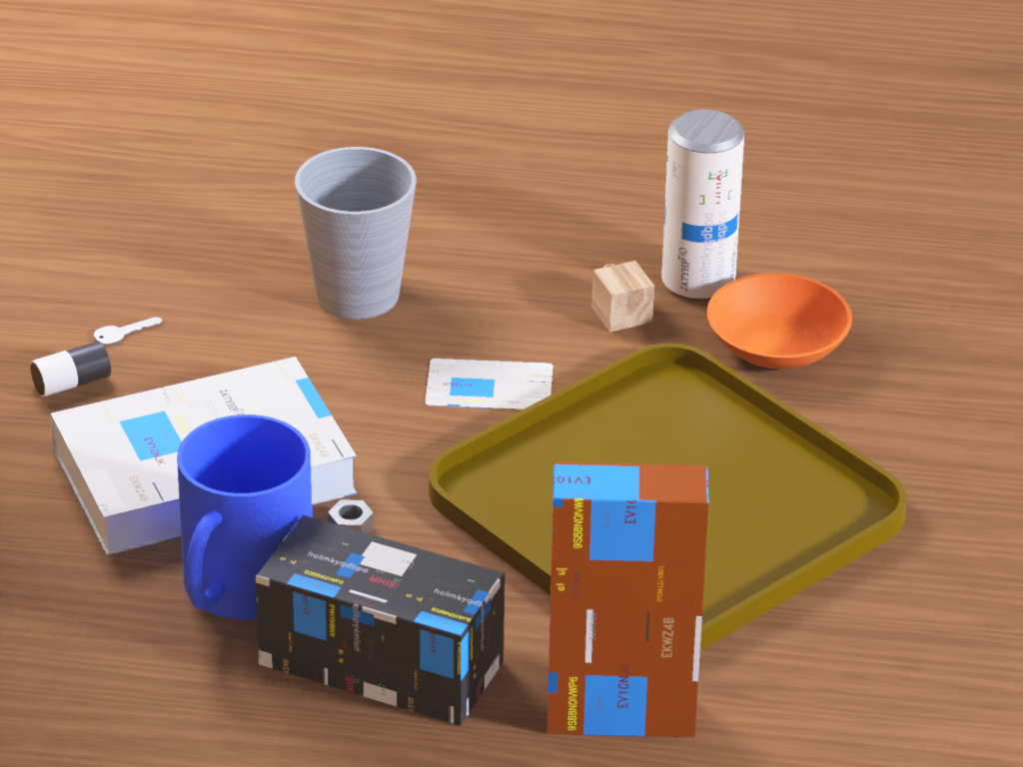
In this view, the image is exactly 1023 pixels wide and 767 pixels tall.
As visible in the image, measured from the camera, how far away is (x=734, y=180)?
8.308 ft

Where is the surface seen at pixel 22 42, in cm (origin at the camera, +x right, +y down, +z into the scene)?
(-38.8, -27.1, 285.8)

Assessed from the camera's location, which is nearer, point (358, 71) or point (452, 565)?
point (452, 565)

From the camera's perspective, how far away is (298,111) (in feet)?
9.13

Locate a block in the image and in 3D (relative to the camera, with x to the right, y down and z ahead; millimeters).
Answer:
[622, 296], at (79, -62, 2540)

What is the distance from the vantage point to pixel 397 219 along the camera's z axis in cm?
251.5

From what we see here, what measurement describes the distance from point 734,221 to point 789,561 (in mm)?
312

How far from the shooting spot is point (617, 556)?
83.91 inches

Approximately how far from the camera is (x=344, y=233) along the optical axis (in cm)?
250.8

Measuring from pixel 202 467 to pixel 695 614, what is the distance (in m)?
0.36

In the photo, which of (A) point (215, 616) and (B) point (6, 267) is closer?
(A) point (215, 616)

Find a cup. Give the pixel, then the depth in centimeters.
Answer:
[356, 227], 250.3 centimeters

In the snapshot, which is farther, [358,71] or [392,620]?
[358,71]

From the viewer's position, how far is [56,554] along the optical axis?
7.711 feet

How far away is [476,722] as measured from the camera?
2226mm

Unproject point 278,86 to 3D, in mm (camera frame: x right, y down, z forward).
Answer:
(-182, -232, 2811)

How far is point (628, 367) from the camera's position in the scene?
250.7 centimetres

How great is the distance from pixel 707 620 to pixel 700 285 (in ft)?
1.16

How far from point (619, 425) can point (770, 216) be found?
11.31 inches
